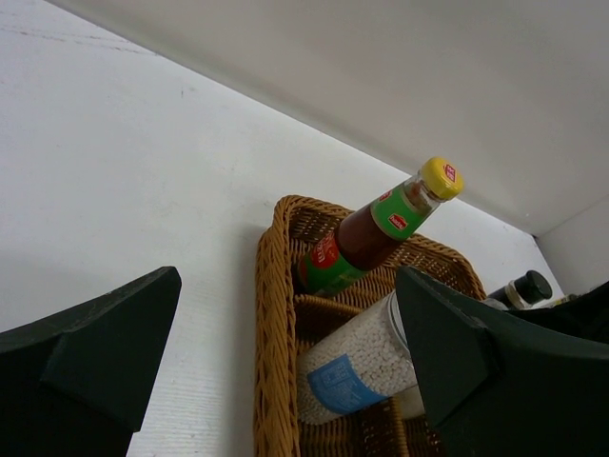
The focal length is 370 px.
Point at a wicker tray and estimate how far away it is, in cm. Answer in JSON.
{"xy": [292, 321], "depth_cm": 29.5}
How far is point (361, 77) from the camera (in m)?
0.577
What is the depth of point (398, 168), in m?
0.689
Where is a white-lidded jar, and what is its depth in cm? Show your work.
Location: (360, 366)
Endpoints: (335, 331), (370, 403)
Apparent size = sqrt((370 - 335)^2 + (403 - 331)^2) = 80 px
True size: about 5.4 cm
Depth = focal length * true size / apparent size = 370 * 5.4 / 80 = 25.0 cm
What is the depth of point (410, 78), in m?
0.579
